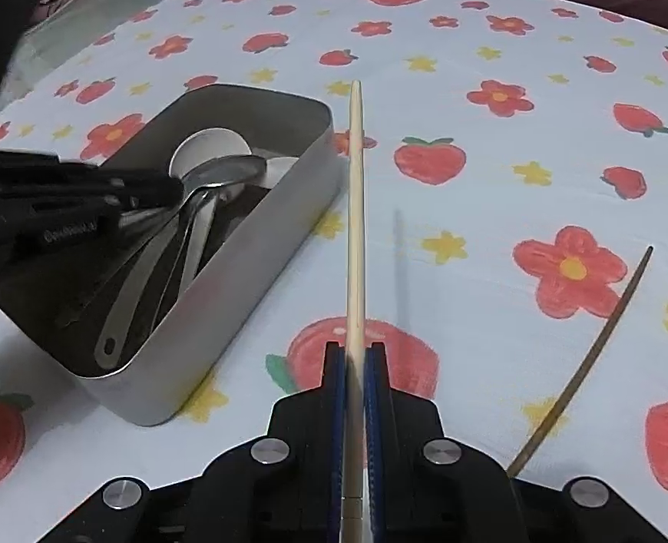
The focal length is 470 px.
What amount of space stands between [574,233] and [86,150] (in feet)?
1.313

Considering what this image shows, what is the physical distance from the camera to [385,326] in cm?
24.0

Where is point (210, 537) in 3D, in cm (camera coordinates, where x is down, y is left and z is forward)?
(4.0, 1.9, 6.1)

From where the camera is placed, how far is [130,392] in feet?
0.619

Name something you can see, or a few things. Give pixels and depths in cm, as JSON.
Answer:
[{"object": "tray", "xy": [242, 293], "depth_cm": 23.6}, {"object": "metal spoon", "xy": [223, 173], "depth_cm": 28.6}]

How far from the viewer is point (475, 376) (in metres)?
0.215

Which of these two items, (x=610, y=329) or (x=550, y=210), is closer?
(x=610, y=329)

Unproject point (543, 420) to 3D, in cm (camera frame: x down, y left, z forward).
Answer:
(7.0, -9.6, 19.7)

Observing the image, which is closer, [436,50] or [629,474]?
[629,474]

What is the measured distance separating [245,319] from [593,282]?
0.635 feet

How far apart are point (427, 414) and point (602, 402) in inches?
6.09

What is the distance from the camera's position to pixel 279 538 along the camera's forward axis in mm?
69

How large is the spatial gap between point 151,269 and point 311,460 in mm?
212

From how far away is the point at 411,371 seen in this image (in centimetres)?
22.3

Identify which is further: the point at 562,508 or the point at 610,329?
the point at 610,329

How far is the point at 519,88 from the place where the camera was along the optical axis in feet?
1.199

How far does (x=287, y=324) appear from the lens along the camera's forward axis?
24.6 centimetres

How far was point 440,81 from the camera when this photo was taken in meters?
0.382
